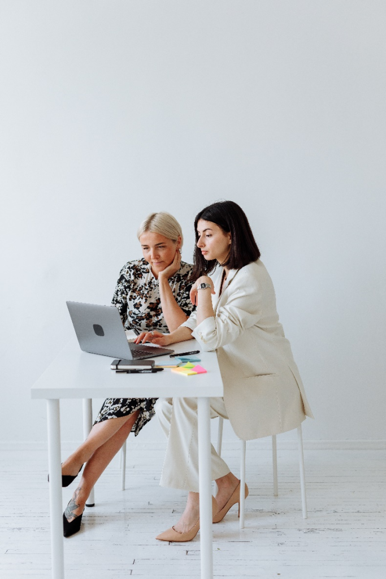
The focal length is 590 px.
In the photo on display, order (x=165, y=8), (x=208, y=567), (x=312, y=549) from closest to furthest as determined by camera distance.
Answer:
(x=208, y=567)
(x=312, y=549)
(x=165, y=8)

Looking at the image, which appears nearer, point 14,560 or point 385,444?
point 14,560

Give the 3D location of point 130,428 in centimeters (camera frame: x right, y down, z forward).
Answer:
(-26, 58, 242)

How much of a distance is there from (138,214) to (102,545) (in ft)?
5.17

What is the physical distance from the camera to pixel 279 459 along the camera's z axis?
10.0ft

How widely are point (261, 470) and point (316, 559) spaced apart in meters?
0.85

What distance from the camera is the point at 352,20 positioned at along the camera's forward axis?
287 centimetres

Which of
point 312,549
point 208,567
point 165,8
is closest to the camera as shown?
point 208,567

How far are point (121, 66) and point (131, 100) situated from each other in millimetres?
174

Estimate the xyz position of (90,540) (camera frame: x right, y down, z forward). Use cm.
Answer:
(-40, 96, 225)

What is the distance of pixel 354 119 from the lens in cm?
292

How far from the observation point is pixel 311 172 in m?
2.96

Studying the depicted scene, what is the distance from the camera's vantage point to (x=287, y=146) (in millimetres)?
2947

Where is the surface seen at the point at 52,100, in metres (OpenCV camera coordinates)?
(-0.71, -0.96, 2.98)

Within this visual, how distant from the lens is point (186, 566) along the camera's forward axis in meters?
2.06

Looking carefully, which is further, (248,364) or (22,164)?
(22,164)

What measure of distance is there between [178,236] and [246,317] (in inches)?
25.3

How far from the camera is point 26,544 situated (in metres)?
2.23

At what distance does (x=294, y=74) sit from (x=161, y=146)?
748mm

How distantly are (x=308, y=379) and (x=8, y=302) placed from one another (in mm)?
1637

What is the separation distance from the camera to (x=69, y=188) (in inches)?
119

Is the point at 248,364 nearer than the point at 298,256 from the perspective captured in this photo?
Yes

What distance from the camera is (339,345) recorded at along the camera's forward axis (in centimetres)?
307
